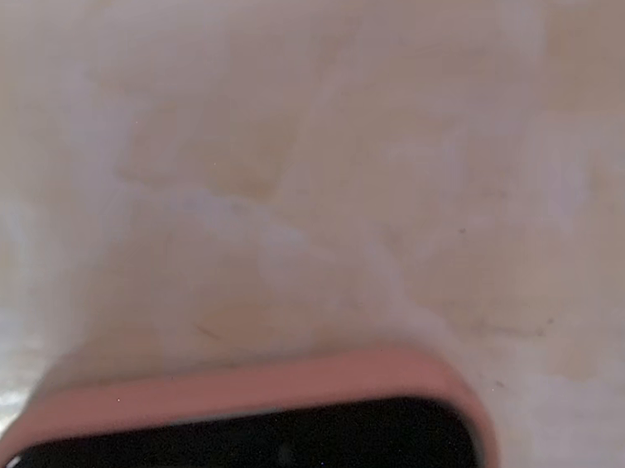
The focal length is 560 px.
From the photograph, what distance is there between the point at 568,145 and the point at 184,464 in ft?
0.22

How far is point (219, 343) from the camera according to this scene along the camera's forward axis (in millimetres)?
83

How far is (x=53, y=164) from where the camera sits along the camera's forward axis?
0.07 metres

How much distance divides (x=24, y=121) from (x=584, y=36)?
7.6 cm

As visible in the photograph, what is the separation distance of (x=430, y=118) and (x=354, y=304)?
0.03 metres

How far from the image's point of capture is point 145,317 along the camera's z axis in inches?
3.19

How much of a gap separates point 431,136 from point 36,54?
0.05m

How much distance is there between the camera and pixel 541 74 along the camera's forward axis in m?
0.08

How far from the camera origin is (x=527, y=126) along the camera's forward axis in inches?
3.19

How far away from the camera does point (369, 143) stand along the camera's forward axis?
79mm

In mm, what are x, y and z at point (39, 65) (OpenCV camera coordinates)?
(-36, -21, 71)

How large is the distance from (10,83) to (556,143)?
0.246 feet

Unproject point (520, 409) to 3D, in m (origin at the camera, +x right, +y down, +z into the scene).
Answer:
(0.033, 0.027, 0.092)

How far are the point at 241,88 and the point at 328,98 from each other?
0.01 metres

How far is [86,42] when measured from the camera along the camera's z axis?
71mm

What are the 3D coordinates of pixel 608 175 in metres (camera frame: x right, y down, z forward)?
(0.041, -0.008, 0.084)

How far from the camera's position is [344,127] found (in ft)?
0.26

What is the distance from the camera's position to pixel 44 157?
0.07 meters
